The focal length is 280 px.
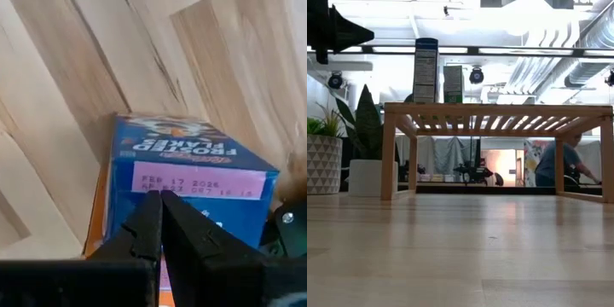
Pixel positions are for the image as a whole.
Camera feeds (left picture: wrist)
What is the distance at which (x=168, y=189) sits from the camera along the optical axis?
0.111 m

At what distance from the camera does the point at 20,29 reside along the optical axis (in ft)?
0.645

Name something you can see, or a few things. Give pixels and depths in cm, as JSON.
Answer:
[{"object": "blue cereal box", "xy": [187, 170], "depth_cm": 11.0}]

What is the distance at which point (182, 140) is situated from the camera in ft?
0.486

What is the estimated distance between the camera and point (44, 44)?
0.662 feet

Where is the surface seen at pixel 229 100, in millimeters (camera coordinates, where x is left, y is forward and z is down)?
(-62, 230, -43)

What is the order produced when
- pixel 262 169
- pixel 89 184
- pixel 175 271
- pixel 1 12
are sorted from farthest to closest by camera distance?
1. pixel 89 184
2. pixel 1 12
3. pixel 262 169
4. pixel 175 271

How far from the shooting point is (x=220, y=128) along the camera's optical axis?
0.776 feet

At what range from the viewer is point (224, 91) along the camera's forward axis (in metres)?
0.227

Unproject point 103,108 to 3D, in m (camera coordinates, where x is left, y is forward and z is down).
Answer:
(0.040, 0.221, -0.036)

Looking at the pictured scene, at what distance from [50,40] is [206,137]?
0.136 metres

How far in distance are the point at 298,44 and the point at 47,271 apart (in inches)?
9.78

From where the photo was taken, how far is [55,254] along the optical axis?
256 mm

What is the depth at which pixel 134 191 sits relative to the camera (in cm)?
11.0

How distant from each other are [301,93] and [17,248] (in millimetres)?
285

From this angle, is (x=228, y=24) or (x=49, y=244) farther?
(x=49, y=244)

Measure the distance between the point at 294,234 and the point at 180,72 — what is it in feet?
0.554
